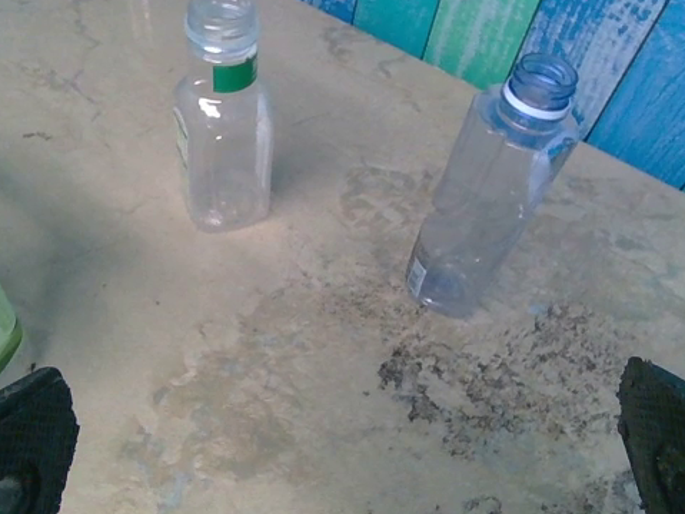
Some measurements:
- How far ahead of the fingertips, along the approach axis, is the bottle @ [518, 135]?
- The gripper's remaining advance to be level with the bottle @ [518, 135] is 184 mm.
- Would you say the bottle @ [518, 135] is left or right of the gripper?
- The lateral correction needed for the bottle @ [518, 135] is to the right.
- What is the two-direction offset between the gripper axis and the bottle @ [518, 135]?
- In gripper coordinates, pointing the fingers straight at the bottle @ [518, 135] calls for a shift of 83 mm right and 22 mm down.
